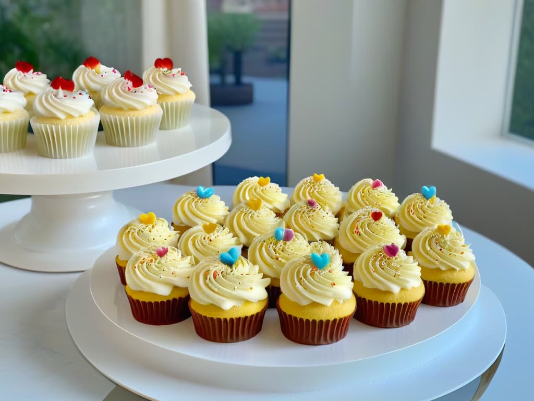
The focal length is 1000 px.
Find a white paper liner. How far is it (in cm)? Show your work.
Position in the image: (66, 138)
Endpoints: (37, 141), (96, 134)
Apparent size = sqrt((96 - 37)^2 + (141 - 134)^2) = 59 px
Real size: about 6.0 cm
Distance = focal length * real size / apparent size = 1000 * 6.0 / 59 = 101.7 cm
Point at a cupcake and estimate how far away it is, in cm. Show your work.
Position in the image: (316, 297)
Endpoints: (312, 344), (320, 241)
Apparent size = sqrt((320 - 312)^2 + (344 - 241)^2) = 103 px
Real size: about 8.8 cm
Distance = focal length * real size / apparent size = 1000 * 8.8 / 103 = 85.4 cm
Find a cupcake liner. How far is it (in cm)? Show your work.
Position in the image: (228, 327)
Endpoints: (195, 328), (262, 325)
Apparent size = sqrt((262 - 195)^2 + (328 - 325)^2) = 67 px
Real size: about 5.7 cm
Distance = focal length * real size / apparent size = 1000 * 5.7 / 67 = 85.1 cm
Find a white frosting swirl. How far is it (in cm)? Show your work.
Position in the image: (227, 283)
Endpoints: (189, 283), (268, 284)
Apparent size = sqrt((268 - 189)^2 + (284 - 283)^2) = 79 px
Real size: about 6.7 cm
Distance = focal length * real size / apparent size = 1000 * 6.7 / 79 = 84.8 cm
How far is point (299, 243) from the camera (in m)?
0.92
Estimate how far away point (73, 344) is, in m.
0.89
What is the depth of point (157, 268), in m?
0.88
